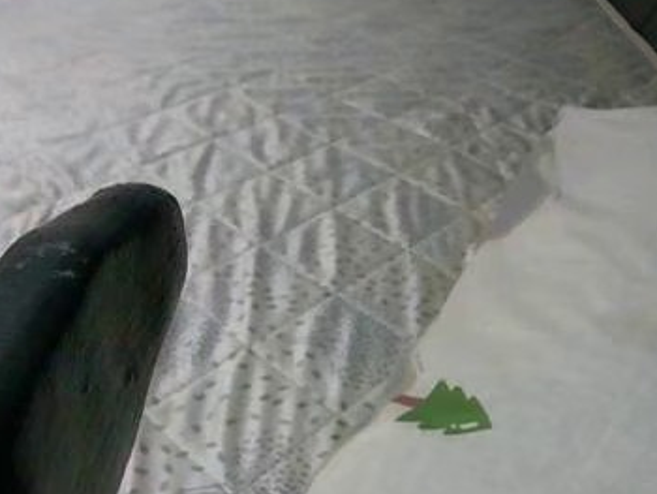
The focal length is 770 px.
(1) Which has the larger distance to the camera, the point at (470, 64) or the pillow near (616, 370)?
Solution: point at (470, 64)
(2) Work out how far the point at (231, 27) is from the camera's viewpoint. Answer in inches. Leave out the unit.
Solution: 43.7
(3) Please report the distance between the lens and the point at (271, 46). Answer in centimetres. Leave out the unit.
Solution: 106.6
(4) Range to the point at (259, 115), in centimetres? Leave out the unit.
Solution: 90.8
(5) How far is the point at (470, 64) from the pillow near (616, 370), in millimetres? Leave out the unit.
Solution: 714
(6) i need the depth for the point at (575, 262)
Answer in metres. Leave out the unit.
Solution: 0.475
